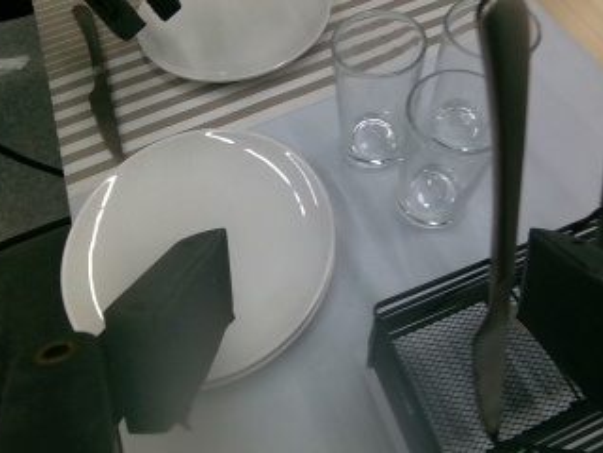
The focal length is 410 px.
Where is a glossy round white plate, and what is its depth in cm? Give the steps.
Position in the image: (225, 40)
Edge pixels: (140, 41), (313, 41)
Span in pixels = 313 - 140 = 173 px
Physical span ~ 17.6 cm
Depth = focal length * physical span / span in pixels = 410 * 17.6 / 173 = 41.7 cm
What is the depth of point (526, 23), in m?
0.125
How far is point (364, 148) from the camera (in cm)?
32.6
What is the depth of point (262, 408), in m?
0.274
